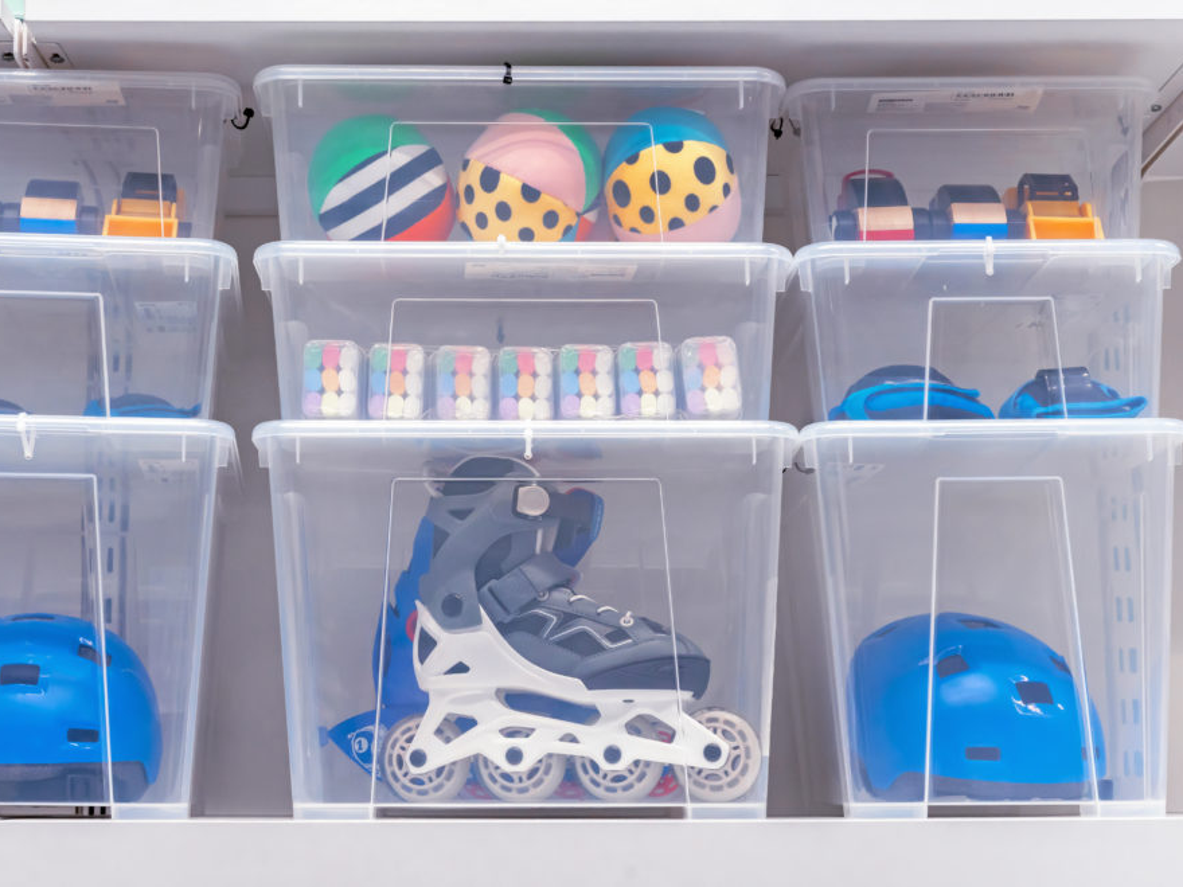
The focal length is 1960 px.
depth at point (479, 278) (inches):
60
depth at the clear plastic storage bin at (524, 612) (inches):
58
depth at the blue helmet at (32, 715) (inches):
56
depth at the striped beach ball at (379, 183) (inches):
60
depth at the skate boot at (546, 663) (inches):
57
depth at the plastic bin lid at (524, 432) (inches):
58
